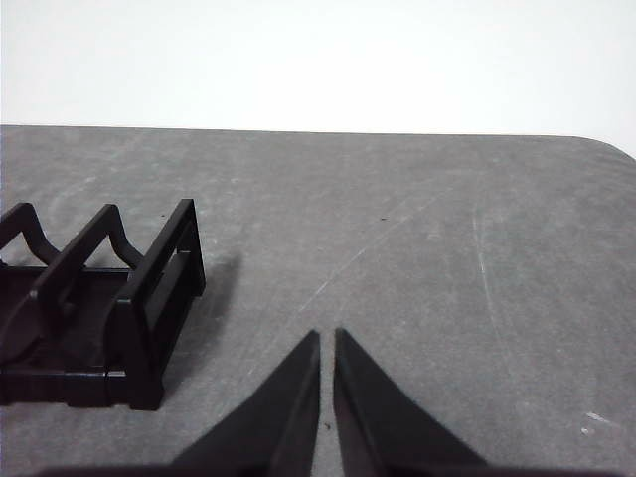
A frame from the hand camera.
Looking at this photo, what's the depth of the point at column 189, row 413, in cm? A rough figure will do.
Roughly 26 cm.
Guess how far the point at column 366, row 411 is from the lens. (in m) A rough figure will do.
It's roughly 0.08 m from the lens.
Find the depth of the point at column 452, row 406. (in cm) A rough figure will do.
Maybe 26 cm.
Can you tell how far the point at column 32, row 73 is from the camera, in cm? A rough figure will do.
Around 67 cm.
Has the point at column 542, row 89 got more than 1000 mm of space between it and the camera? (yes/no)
No.
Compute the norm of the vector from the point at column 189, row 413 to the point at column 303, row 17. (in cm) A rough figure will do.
They're about 56 cm apart.
